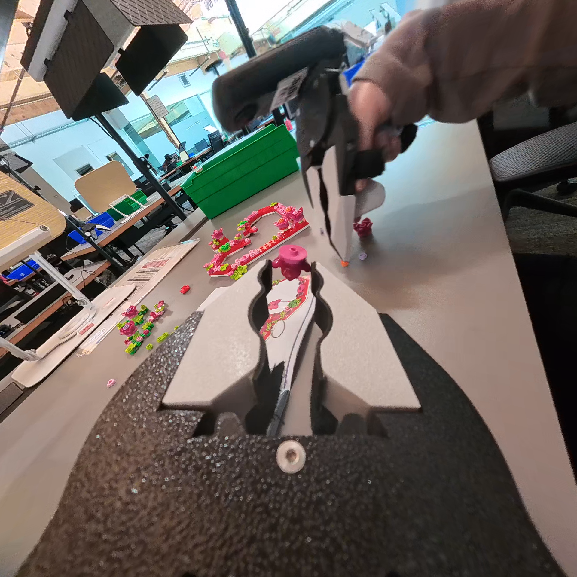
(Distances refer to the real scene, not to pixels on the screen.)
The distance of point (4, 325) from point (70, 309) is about 26.1 centimetres.
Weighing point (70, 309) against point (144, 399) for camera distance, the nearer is point (144, 399).
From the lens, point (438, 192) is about 27.1 centimetres away.
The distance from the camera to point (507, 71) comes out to 19.1 centimetres.
